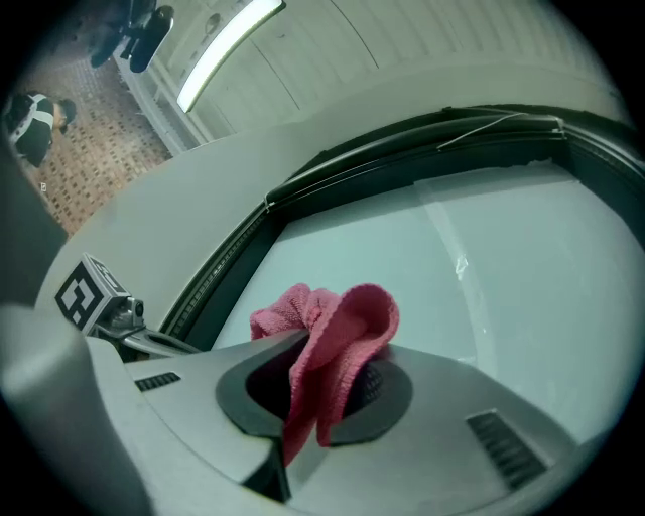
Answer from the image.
Query: Please estimate how far the point at (320, 274) lies from the point at (358, 124). (in cm)
Result: Approximately 117.9cm
Query: depth of the point at (292, 208)
(in cm)
Result: Approximately 44.0cm
Query: Could you figure out which of the point at (358, 124) and the point at (440, 173) is farther away?
Result: The point at (358, 124)
Query: What's the camera's distance to the point at (281, 314), in cm?
Result: Approximately 11.2cm
